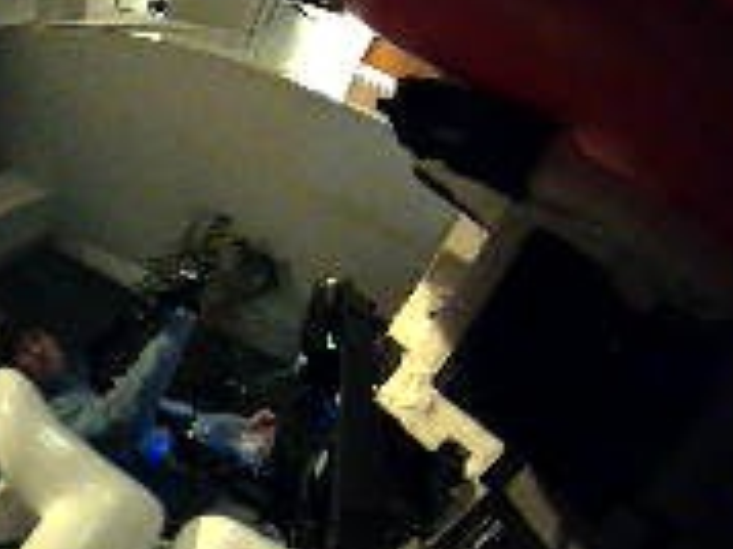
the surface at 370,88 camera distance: 4.16 m
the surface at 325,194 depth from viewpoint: 1.69 m
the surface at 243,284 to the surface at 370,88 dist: 3.63 m
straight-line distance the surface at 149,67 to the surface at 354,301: 1.81 m
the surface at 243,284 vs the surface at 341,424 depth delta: 1.50 m
